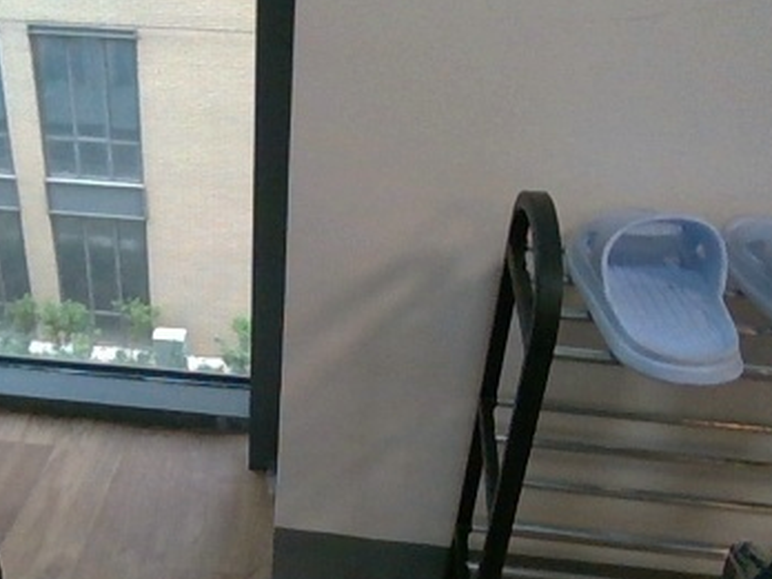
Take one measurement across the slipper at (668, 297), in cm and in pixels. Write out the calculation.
True span ≈ 9.3 cm
Edge pixels: (588, 310), (722, 289)
Span in pixels = √((722 − 588)² + (310 − 289)²) = 136 px
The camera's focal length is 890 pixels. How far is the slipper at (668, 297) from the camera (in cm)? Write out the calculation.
Depth = focal length × true span / span in pixels = 890 × 9.3 / 136 = 60.9 cm
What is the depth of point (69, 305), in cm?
129.9
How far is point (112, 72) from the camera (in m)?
1.102
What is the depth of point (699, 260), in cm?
62.0
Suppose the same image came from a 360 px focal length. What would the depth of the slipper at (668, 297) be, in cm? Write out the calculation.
Depth = focal length × true span / span in pixels = 360 × 9.3 / 136 = 24.6 cm
